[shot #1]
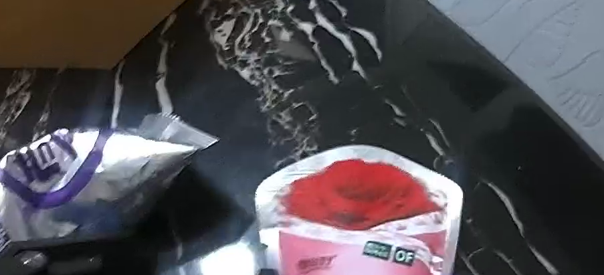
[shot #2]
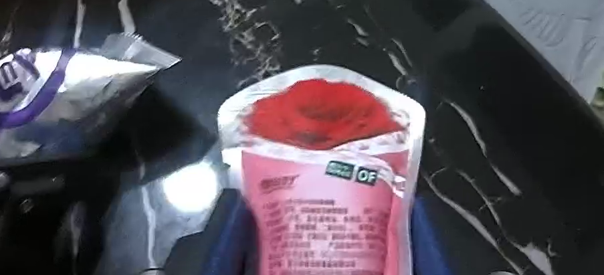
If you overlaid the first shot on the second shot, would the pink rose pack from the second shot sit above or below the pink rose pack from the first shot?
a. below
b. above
b
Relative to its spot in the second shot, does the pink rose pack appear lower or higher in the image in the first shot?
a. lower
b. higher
a
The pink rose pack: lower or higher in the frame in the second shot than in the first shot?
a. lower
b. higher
b
